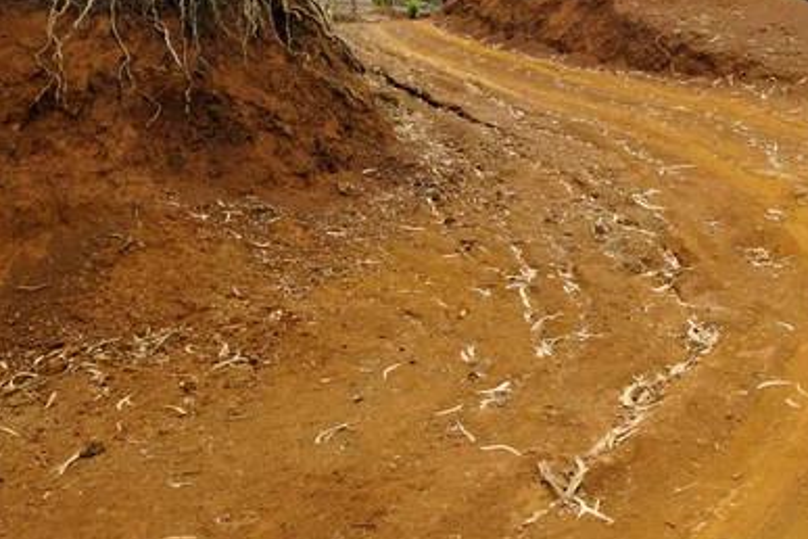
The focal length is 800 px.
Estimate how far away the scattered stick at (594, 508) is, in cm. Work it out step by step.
Opposite edges: (576, 510), (614, 520)
Real size ≈ 15.9 cm
Apparent size = √((614 - 576)² + (520 - 510)²) = 39 px
Distance from the camera = focal length × real size / apparent size = 800 × 15.9 / 39 = 326.2 cm
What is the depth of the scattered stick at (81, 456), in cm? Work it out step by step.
Opposite edges: (54, 472), (104, 444)
Real size ≈ 26.4 cm
Apparent size = √((104 - 54)² + (472 - 444)²) = 57 px
Distance from the camera = focal length × real size / apparent size = 800 × 26.4 / 57 = 370.5 cm
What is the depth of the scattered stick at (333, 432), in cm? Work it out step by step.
Opposite edges: (313, 441), (350, 424)
Real size ≈ 20.1 cm
Apparent size = √((350 - 313)² + (441 - 424)²) = 41 px
Distance from the camera = focal length × real size / apparent size = 800 × 20.1 / 41 = 392.2 cm
